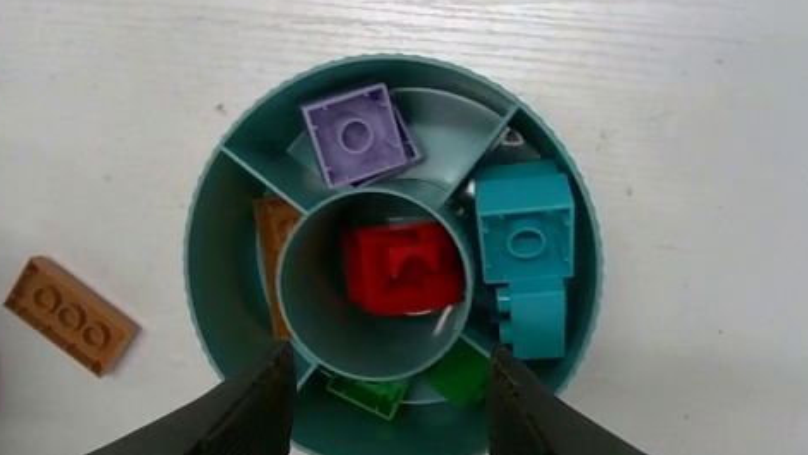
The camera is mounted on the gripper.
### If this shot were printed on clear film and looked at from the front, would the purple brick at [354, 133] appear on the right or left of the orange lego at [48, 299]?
Right

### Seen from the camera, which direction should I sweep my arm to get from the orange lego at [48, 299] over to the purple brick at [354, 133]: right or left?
Right

